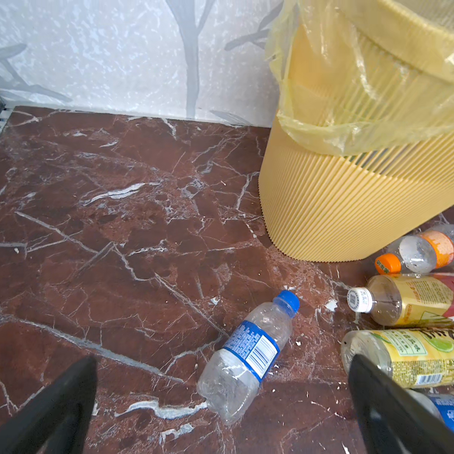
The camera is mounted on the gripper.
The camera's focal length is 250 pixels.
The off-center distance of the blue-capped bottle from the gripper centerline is 1.2 inches to the right.
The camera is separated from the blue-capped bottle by 10.9 inches.
